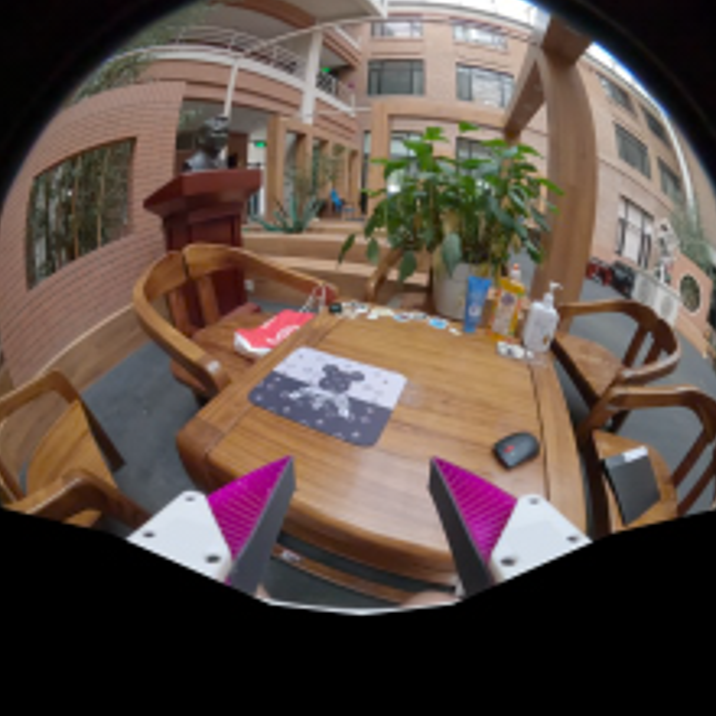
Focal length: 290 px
Of point x=174, y=333 and point x=232, y=512, the shallower in depth is point x=232, y=512.
Of point x=245, y=493 and point x=437, y=369, the shallower in depth is point x=245, y=493.
Of point x=369, y=320 and point x=545, y=454, the shallower in depth is point x=545, y=454.
The scene depth at point x=571, y=239 is 1269mm.
A straight line from point x=174, y=333 to point x=545, y=454 would be 890mm long.
